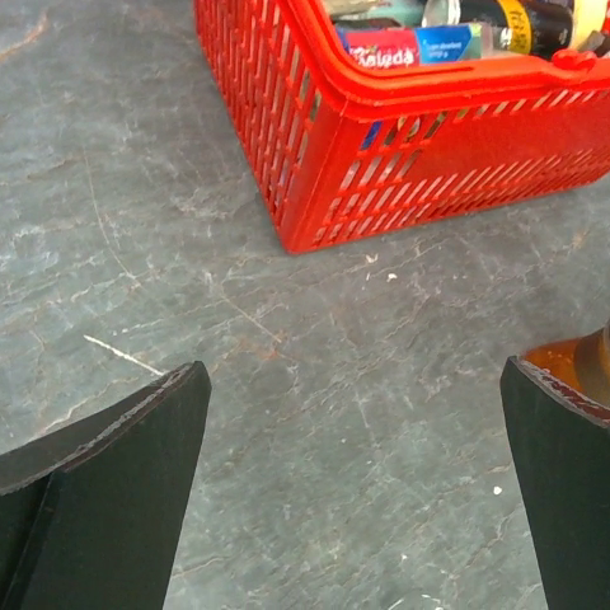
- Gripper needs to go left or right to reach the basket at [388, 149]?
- right
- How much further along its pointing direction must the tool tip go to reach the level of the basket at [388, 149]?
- 0.206 meters
